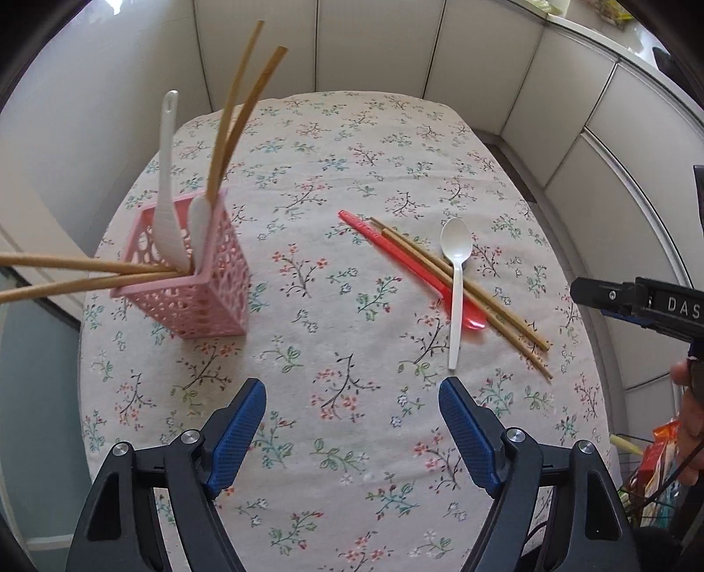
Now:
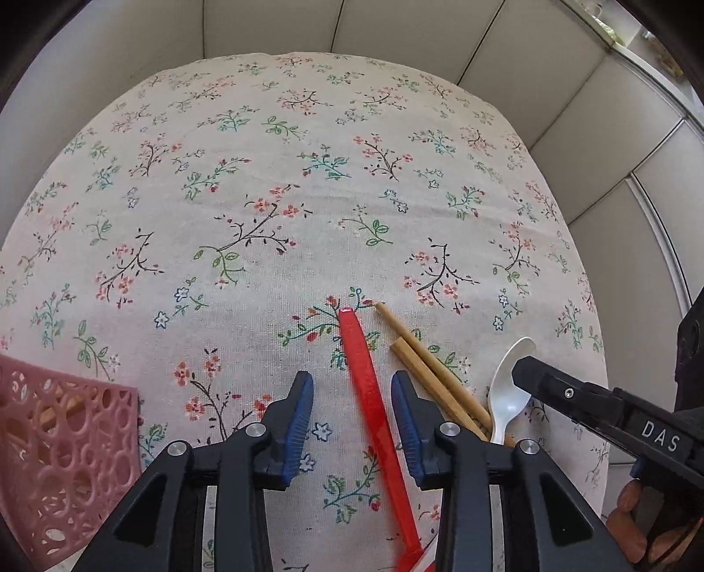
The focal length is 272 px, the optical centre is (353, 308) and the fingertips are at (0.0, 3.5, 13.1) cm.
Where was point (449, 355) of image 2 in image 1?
[415, 237]
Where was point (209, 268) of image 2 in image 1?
[284, 214]
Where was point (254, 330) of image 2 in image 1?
[313, 234]
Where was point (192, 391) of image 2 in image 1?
[283, 263]
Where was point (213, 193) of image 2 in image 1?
[275, 184]
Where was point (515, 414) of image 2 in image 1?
[463, 259]
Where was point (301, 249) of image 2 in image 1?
[329, 202]
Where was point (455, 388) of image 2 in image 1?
[421, 251]
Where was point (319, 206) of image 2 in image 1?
[335, 183]
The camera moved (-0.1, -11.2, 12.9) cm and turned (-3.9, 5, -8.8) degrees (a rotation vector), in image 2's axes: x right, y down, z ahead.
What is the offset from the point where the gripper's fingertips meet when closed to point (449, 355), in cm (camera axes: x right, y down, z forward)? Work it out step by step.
In image 1: (415, 237)
Lens distortion: small
Without the rotation = (415, 237) rotated by (3.9, -5, 8.8) degrees = (403, 227)
Disparity in y = 227 - 355 = -128 px
Pixels from centre = 227 - 308 = -81 px
Depth = (focal length * move down - pixels from centre * move ahead) / disparity = (272 * (-11.2) - (-81) * 12.9) / (-128) = (-3046.4 - (-1044.9)) / (-128) = -2001.5 / (-128) = 15.6 cm
Right of the camera ≈ 5.8 cm
Down from the camera ≈ 2.8 cm
From the fingertips = (right, down, depth) - fingertips = (5.8, 2.8, 15.6) - (0.0, 3.5, 13.1) = (5.8, -0.7, 2.5) cm
Between the fingers? no
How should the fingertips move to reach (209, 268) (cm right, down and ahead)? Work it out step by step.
In image 1: (284, 214)
Lens distortion: too large to triangulate
Estimated depth ≈ 13.6 cm
Right of the camera ≈ -8.1 cm
Down from the camera ≈ -2.3 cm
From the fingertips = (right, down, depth) - fingertips = (-8.1, -2.3, 13.6) - (0.0, 3.5, 13.1) = (-8.1, -5.8, 0.5) cm
Between the fingers? no
